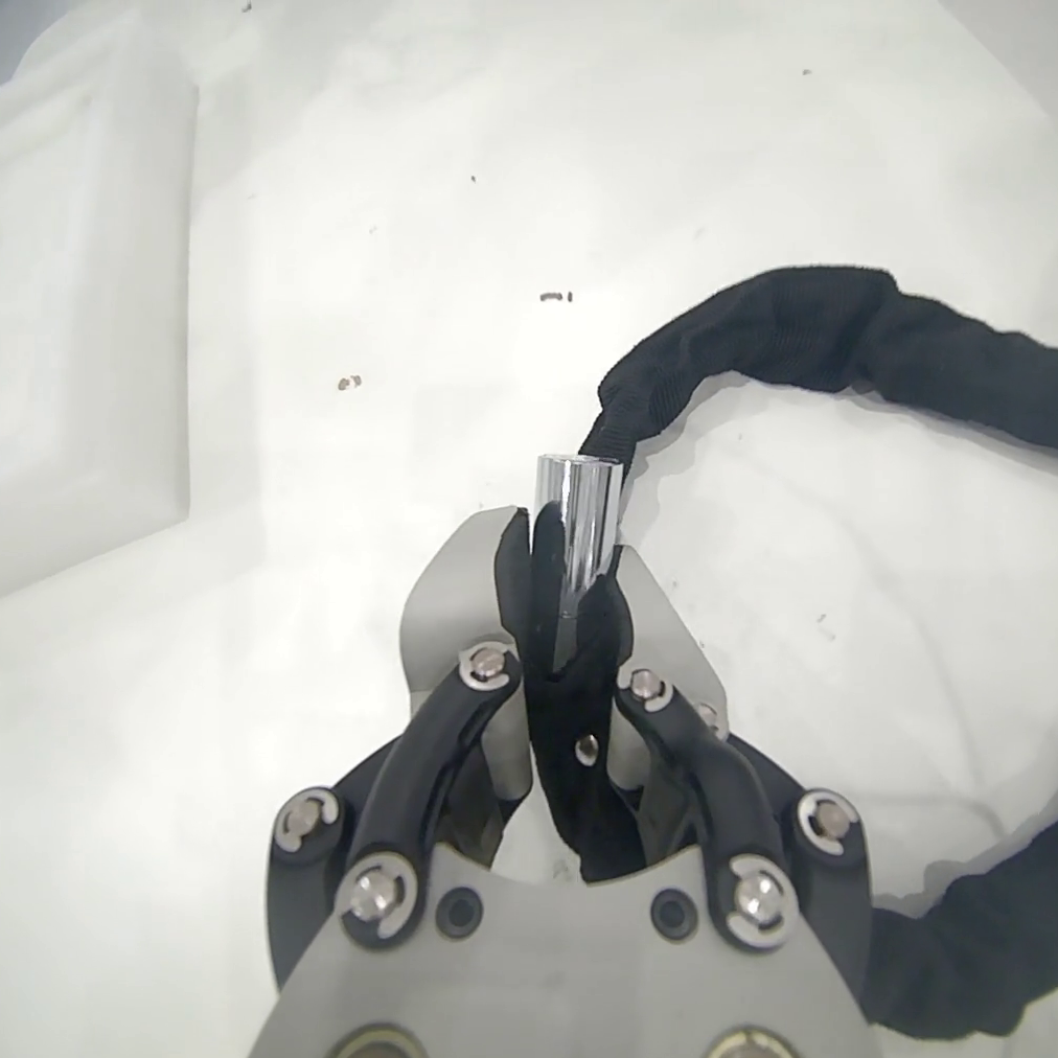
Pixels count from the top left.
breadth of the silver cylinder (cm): 1.7
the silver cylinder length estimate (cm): 4.6
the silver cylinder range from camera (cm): 11.1
